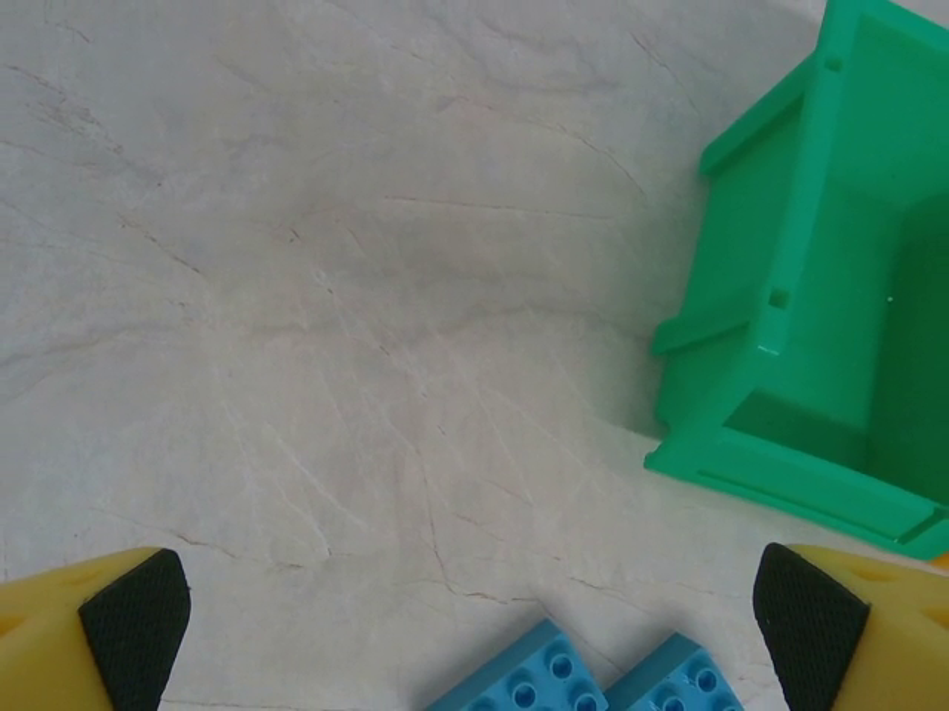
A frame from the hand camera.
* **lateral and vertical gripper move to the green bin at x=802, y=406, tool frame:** 150 millimetres right; 61 millimetres down
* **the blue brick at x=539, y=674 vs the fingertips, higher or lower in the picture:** lower
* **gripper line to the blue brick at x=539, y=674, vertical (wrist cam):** 118 millimetres down
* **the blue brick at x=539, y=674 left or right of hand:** right
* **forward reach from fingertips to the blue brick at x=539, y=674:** 66 millimetres
